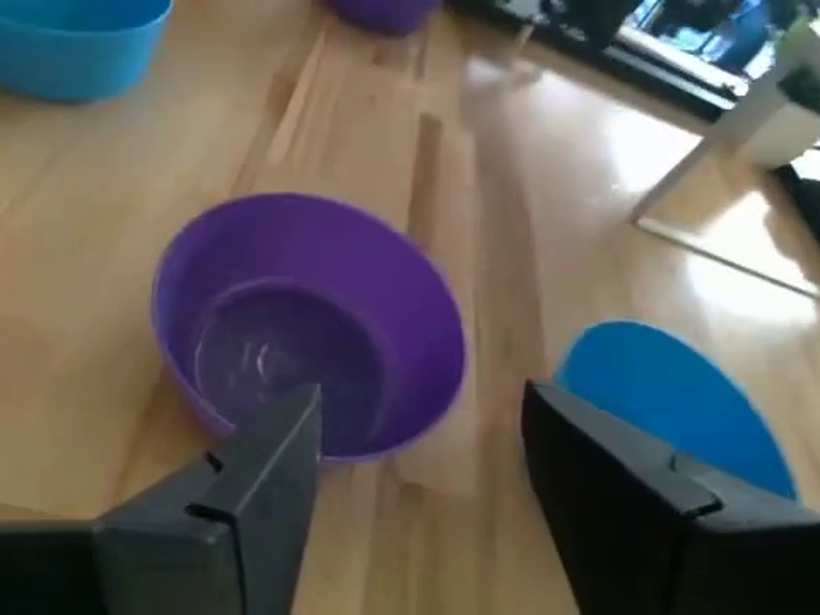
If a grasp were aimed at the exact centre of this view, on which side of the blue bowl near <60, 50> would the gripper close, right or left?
Right
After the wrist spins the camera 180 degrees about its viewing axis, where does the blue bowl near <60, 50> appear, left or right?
Right
